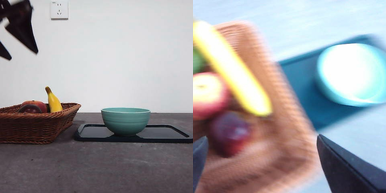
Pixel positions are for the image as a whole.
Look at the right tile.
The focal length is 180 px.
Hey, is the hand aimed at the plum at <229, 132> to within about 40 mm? no
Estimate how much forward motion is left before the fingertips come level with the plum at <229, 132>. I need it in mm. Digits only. 100
